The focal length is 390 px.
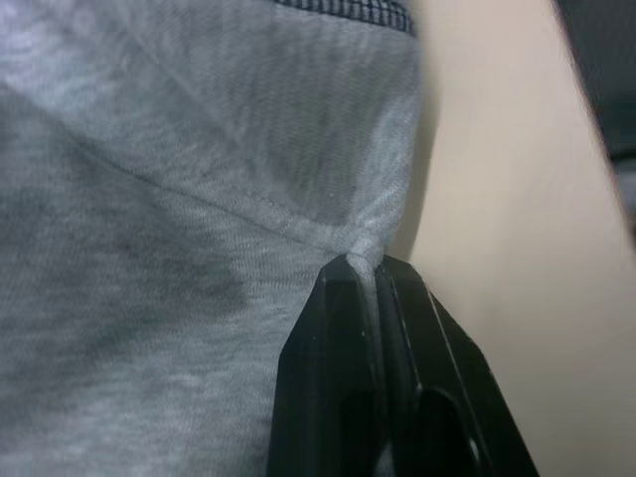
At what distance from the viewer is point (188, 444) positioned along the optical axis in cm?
7.9

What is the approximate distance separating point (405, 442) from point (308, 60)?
73 millimetres

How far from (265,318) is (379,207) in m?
0.037

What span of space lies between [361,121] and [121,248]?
5.9cm

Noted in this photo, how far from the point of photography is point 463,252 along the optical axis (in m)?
0.102

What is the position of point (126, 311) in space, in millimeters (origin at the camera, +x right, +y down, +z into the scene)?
(-39, 15, 81)

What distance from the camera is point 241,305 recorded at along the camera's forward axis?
0.293 feet

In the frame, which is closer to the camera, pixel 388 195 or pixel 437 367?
pixel 437 367

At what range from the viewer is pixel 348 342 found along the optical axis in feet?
0.210

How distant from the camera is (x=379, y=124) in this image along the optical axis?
0.301 ft

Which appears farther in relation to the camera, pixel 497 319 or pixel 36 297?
pixel 497 319

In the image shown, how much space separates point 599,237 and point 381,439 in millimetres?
72

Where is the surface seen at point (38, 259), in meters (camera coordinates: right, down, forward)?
(-0.053, 0.004, 0.073)

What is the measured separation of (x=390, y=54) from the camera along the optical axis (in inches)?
3.32

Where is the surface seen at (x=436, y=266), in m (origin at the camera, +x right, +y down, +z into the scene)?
(0.031, 0.007, 0.102)

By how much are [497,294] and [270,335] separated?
0.059m

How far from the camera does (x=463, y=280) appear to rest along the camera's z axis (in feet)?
0.335

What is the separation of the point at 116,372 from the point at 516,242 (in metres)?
0.098

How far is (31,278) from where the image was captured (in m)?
0.073

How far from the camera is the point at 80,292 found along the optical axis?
0.254 feet
